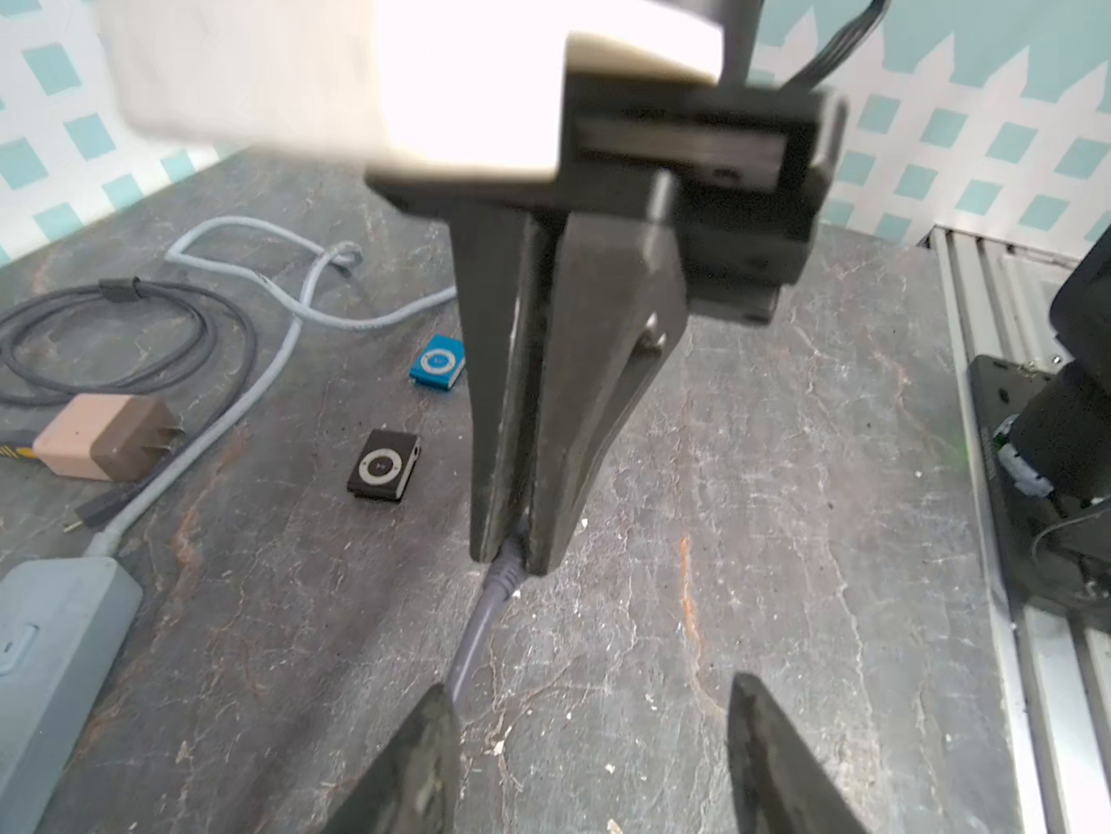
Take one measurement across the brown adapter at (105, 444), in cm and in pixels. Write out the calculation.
Physical span ≈ 4.7 cm
Edge pixels: (104, 480), (107, 393)
Apparent span = √((107 - 104)² + (480 - 393)²) = 87 px
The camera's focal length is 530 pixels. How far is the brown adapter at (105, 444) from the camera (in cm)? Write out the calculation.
Distance = focal length · physical span / apparent span = 530 · 4.7 / 87 = 28.6 cm
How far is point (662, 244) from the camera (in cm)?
10.2
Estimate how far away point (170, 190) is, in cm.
49.3
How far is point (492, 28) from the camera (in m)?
0.04
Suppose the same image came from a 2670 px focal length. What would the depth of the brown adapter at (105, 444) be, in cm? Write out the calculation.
Distance = focal length · physical span / apparent span = 2670 · 4.7 / 87 = 144.2 cm
